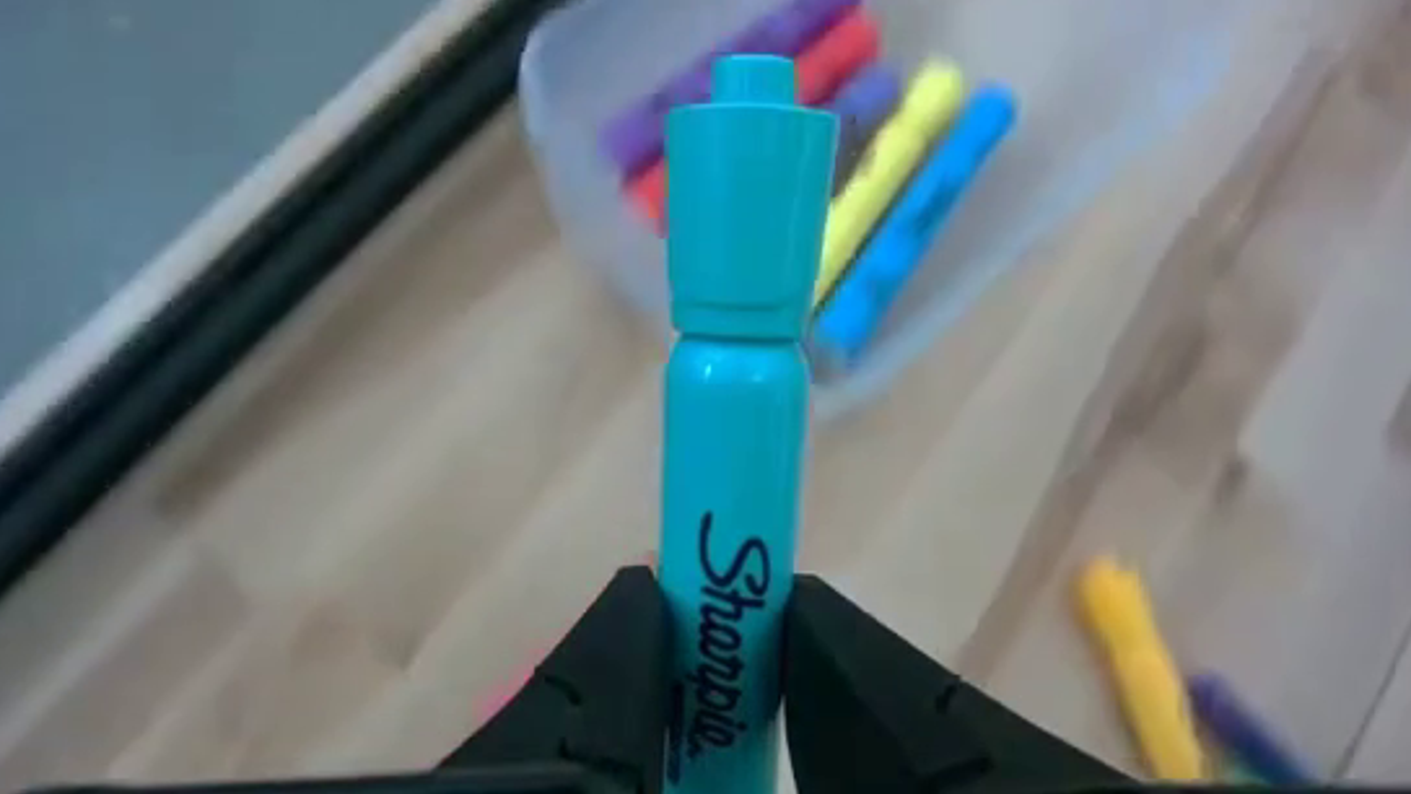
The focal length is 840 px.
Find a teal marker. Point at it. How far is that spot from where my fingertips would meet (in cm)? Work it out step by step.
Where the fingertips would meet: pixel (732, 615), depth ≈ 11.0 cm
Teal marker: pixel (732, 380), depth ≈ 8.3 cm
Ahead = object depth - fingertip depth = 8.3 - 11.0 = -2.7 cm
Right of the fingertips ≈ -0.2 cm
Down from the fingertips ≈ -2.8 cm
Total distance = sqrt(ahead^2 + right^2 + down^2) = sqrt((-2.7)^2 + (-0.2)^2 + (-2.8)^2) = 3.9 cm
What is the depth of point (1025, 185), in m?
0.300
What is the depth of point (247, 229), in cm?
23.8
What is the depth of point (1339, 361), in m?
0.305
